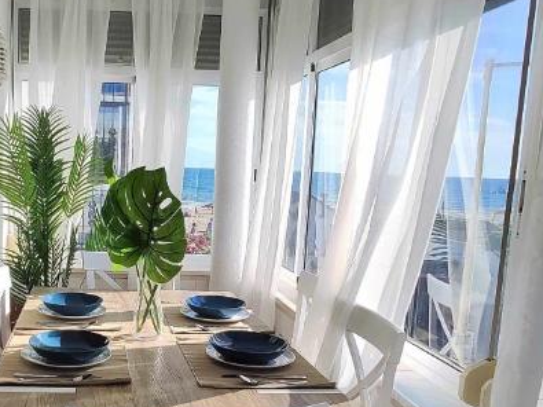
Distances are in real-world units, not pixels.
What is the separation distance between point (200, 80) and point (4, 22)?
1289mm

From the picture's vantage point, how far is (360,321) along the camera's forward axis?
204 cm

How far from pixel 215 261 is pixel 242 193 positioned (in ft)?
1.53

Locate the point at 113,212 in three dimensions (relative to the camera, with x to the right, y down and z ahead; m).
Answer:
(-0.47, 0.03, 1.79)

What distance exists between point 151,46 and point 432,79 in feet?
7.73

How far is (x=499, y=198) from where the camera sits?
194 cm

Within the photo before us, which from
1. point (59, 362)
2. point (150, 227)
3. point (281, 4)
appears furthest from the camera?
point (281, 4)

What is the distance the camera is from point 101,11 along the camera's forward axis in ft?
12.5

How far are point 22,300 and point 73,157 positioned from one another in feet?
3.12

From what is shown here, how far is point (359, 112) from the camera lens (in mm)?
2339

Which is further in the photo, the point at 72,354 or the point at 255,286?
the point at 255,286

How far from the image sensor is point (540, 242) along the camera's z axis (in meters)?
1.30

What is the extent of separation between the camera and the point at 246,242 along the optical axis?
381 cm

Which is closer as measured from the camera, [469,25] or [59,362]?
[59,362]

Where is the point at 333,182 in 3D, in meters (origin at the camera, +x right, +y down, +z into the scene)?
(0.26, -0.09, 3.10)

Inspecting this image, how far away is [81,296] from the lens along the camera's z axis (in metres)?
2.22

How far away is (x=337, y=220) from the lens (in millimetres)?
2330

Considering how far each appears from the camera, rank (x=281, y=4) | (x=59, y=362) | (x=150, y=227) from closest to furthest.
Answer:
(x=59, y=362) < (x=150, y=227) < (x=281, y=4)

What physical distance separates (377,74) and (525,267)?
1076mm

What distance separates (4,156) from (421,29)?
229 centimetres

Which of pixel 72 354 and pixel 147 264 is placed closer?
pixel 72 354

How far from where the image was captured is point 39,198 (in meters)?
3.34

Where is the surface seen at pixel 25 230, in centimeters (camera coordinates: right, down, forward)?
(-141, 15, 338)
